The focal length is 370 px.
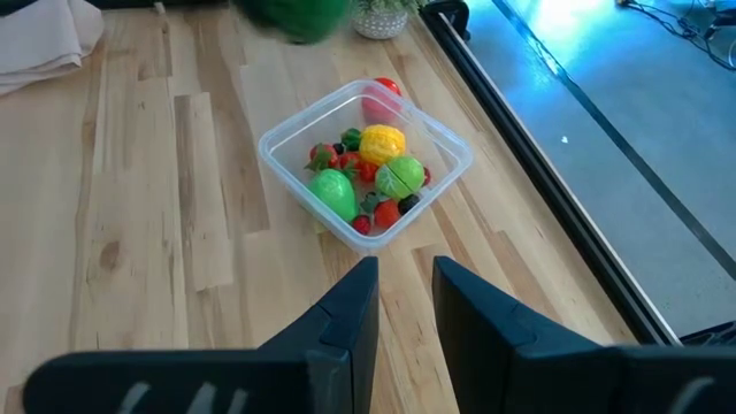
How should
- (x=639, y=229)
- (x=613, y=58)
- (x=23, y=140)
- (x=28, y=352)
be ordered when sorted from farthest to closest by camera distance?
(x=613, y=58) > (x=639, y=229) > (x=23, y=140) > (x=28, y=352)

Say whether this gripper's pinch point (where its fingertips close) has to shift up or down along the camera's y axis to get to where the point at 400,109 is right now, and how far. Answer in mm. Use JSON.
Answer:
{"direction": "up", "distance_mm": 134}

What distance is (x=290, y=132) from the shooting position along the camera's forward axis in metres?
0.402

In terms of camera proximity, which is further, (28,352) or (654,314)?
(654,314)

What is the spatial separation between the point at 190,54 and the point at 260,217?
0.312m

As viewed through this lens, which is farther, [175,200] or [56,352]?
[175,200]

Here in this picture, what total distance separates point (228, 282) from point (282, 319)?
6.6 cm

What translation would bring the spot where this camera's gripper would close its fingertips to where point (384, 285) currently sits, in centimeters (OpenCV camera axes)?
(0.4, 5.9, 26.9)

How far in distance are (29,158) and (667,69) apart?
3.170 meters

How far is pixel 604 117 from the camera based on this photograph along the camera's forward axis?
2.064 m

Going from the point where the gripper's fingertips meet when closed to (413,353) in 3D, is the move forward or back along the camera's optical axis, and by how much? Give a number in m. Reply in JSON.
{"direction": "forward", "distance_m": 0.235}

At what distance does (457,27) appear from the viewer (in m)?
0.653

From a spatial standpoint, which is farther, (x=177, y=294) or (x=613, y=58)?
(x=613, y=58)

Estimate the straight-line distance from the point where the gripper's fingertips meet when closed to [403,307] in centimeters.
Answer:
27.1

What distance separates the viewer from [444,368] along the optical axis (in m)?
0.340

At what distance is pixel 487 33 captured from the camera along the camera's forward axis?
240.7cm

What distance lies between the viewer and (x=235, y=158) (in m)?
0.445

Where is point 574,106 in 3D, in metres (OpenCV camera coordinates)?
(1.156, -0.582, 2.095)

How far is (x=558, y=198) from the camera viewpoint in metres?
0.446

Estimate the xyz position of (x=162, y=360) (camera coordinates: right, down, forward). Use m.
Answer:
(-0.020, 0.014, 0.035)

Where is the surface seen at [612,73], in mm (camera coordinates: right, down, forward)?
(1518, -854, 2314)

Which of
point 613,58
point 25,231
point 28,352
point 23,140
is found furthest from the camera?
point 613,58

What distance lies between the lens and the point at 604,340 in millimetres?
370

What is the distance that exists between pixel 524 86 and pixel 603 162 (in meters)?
0.615

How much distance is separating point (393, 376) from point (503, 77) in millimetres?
2188

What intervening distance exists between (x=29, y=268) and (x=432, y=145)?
0.417 metres

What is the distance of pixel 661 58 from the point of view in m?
2.474
